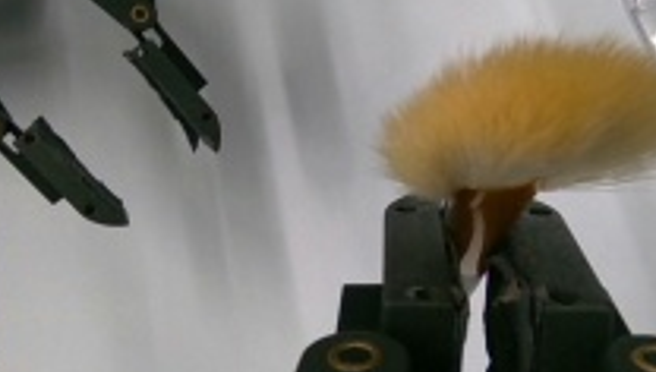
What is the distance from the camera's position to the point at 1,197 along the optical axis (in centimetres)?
32.1

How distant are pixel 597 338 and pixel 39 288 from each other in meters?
0.276

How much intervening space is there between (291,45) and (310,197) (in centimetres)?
7.1

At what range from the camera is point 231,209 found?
0.953 ft

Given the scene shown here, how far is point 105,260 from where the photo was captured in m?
0.298

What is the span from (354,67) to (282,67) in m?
0.033

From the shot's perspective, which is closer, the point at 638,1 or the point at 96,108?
the point at 638,1

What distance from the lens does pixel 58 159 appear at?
209 mm

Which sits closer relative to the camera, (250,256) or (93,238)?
(250,256)

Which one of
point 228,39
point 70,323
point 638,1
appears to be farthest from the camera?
point 228,39

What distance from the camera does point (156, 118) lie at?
1.028 feet

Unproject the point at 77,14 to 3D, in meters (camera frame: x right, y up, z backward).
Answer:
(-0.119, 0.082, -0.342)

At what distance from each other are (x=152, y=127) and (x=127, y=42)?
0.047 m

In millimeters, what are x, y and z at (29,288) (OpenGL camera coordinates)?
(-126, -44, -303)

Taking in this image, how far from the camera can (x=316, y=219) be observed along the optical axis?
279 millimetres

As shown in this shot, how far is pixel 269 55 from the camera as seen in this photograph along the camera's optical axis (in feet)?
1.012

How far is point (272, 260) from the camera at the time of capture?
0.279 meters

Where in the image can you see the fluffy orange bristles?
(540, 111)
